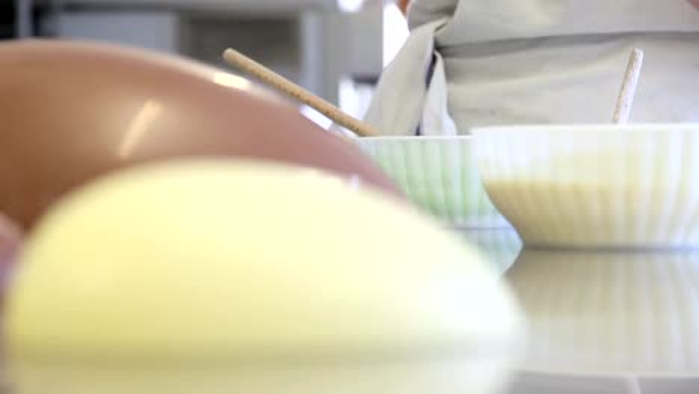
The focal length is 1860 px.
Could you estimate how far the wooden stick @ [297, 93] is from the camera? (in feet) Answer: 6.2ft
